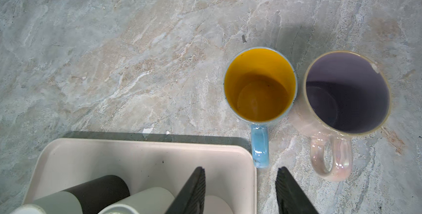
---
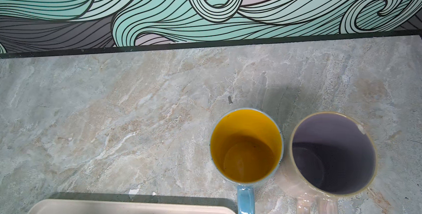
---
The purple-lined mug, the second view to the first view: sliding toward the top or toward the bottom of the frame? toward the top
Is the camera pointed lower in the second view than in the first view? no
